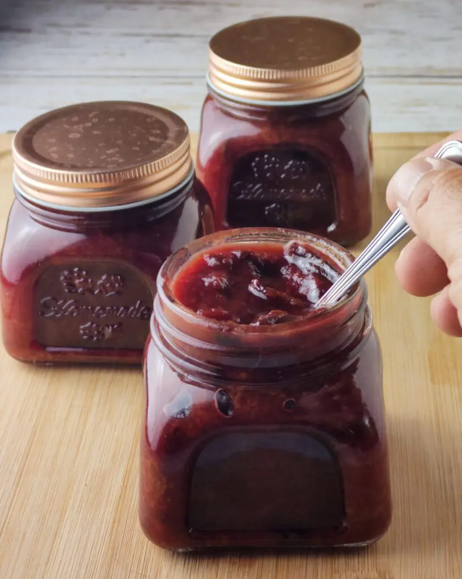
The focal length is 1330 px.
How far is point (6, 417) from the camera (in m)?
0.516
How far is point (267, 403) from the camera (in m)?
0.424
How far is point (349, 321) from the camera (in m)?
0.432
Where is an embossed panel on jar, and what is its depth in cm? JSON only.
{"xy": [266, 484], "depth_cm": 44.3}
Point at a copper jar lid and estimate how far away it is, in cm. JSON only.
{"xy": [101, 154], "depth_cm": 51.8}
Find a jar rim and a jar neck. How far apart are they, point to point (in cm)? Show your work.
Jar rim: pixel (260, 236), depth ≈ 47.4 cm
Jar neck: pixel (259, 342), depth ≈ 41.9 cm
Difference across the image ≈ 3.6 cm
Depth difference = 47.4 - 41.9 = 5.5 cm
Distance = √(difference across the image² + depth difference²) = √(3.6² + 5.5²) = 6.6 cm
